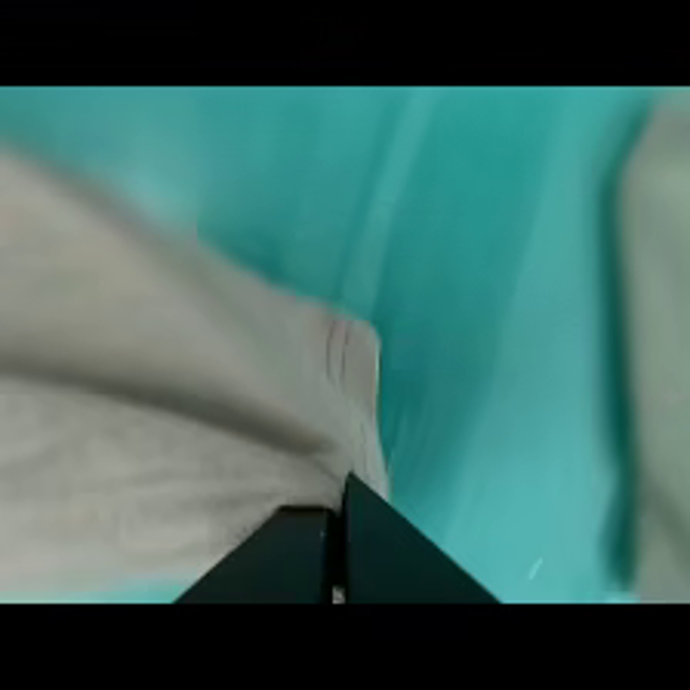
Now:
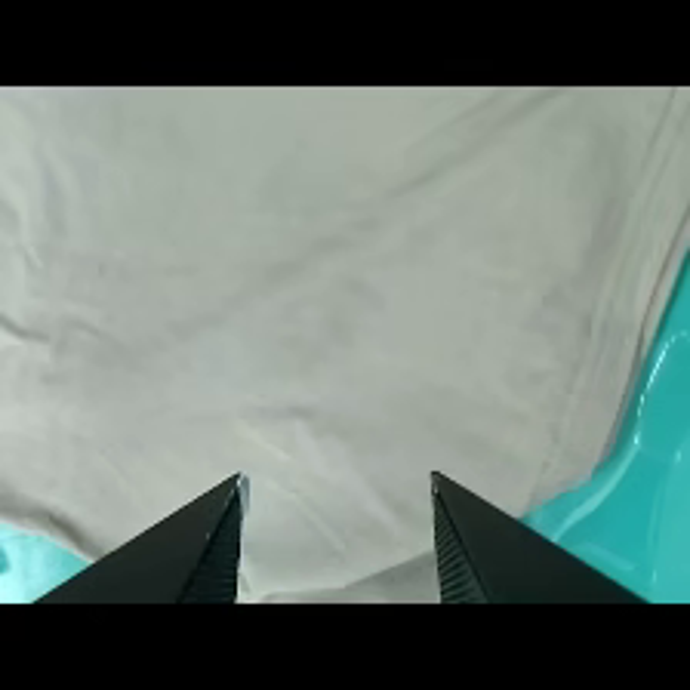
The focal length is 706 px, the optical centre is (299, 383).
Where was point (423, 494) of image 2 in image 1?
[315, 498]
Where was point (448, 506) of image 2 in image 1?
on the gripper
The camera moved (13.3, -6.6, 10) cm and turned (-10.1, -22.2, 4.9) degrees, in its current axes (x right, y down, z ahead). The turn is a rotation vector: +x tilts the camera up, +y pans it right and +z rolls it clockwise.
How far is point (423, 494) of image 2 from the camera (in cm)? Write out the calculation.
Match in image 1: (315, 498)
Lens distortion: small
With the camera's turn undone = (315, 498) rotated by (10.1, 22.2, -4.9) degrees = (610, 361)
Shift in x = 610 − 423 = 187 px
Pixels from centre = 610 − 299 = 311 px
Depth = (focal length × move right − pixels from centre × move ahead) / shift = (706 × 13.3 − 311 × 10) / 187 = (9389.8 − 3110) / 187 = 6279.8 / 187 = 33.6 cm
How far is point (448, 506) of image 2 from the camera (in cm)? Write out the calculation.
Match in image 1: it moves with the camera, so can't triangulate
Depth ≈ 14.4 cm
